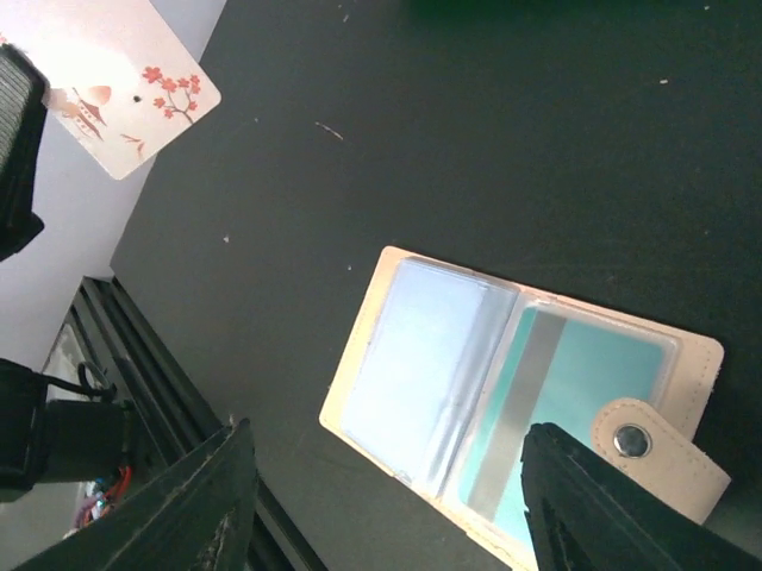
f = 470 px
Q: Pushing the teal credit card at [567, 365] rightward: does that bring it nearer the image centre?
A: No.
Q: If I crop a thin strip at a time from the left side, which of the pale patterned card at [127, 88] or the teal credit card at [567, 365] stays in the picture longer?
A: The teal credit card.
